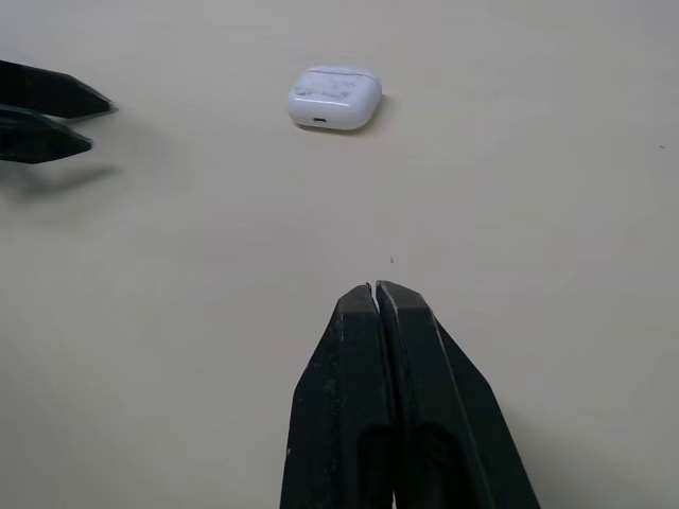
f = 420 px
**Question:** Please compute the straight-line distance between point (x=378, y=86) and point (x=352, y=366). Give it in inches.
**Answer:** 8.0 in.

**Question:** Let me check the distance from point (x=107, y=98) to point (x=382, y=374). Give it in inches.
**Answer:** 12.6 in.

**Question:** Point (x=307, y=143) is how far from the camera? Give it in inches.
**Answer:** 9.2 in.

